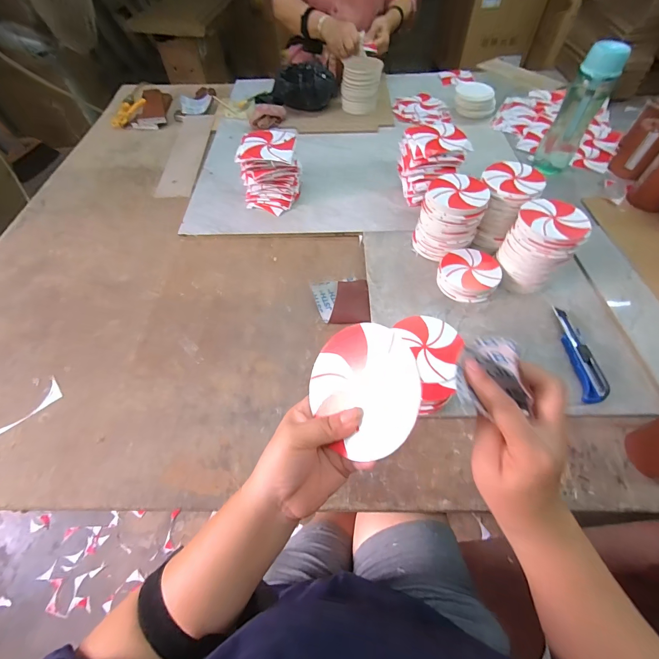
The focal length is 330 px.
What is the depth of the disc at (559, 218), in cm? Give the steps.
Edge pixels: (519, 211), (591, 231)
Real size ≈ 11.6 cm
Size in pixels = √((591 - 519)² + (231 - 211)²) = 75 px
Distance from the camera = focal length · real size / size in pixels = 330 · 11.6 / 75 = 51.0 cm
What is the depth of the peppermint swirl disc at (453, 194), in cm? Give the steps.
Edge pixels: (427, 188), (488, 201)
Real size ≈ 10.6 cm
Size in pixels = √((488 - 427)² + (201 - 188)²) = 62 px
Distance from the camera = focal length · real size / size in pixels = 330 · 10.6 / 62 = 56.4 cm
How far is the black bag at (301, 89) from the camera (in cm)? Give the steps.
Edge pixels: (256, 95), (328, 106)
Real size ≈ 21.4 cm
Size in pixels = √((328 - 256)² + (106 - 95)²) = 73 px
Distance from the camera = focal length · real size / size in pixels = 330 · 21.4 / 73 = 96.7 cm
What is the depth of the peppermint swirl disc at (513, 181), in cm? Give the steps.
Edge pixels: (481, 176), (546, 185)
Real size ≈ 11.5 cm
Size in pixels = √((546 - 481)² + (185 - 176)²) = 66 px
Distance from the camera = focal length · real size / size in pixels = 330 · 11.5 / 66 = 57.5 cm
